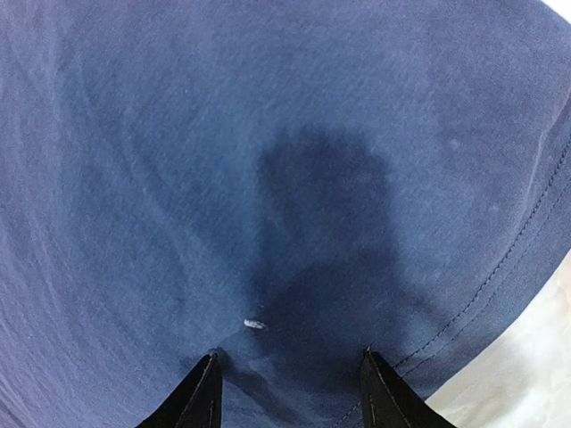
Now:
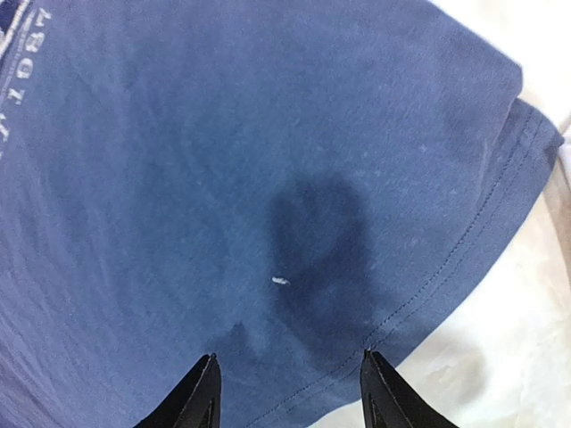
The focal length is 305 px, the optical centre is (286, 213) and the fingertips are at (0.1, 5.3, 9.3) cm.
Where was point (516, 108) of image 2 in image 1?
out of view
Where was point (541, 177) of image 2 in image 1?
out of view
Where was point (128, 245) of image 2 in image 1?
[72, 267]
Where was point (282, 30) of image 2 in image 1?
out of view
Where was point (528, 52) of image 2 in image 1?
out of view
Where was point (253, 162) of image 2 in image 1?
[215, 162]
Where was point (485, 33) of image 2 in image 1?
out of view
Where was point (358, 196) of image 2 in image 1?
[361, 211]
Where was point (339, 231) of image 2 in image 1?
[334, 261]
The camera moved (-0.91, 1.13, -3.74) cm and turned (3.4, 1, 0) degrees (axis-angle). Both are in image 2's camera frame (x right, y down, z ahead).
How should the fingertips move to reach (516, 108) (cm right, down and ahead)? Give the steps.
In image 1: out of view, so can't triangulate
Depth: about 11.2 cm
Right of the camera: about 11.1 cm
Down from the camera: about -5.0 cm
From the fingertips = (right, down, depth) - fingertips = (11.1, -5.0, 11.2) - (0.1, 5.3, 9.3) = (11.0, -10.3, 1.9) cm
Would closing now pinch that exact spot? no
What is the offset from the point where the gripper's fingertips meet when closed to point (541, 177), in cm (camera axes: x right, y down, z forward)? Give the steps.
In image 1: out of view, so can't triangulate
Depth: about 11.5 cm
Right of the camera: about 12.7 cm
Down from the camera: about -1.8 cm
From the fingertips = (right, down, depth) - fingertips = (12.7, -1.8, 11.5) - (0.1, 5.3, 9.3) = (12.6, -7.1, 2.2) cm
Would closing now pinch that exact spot? no
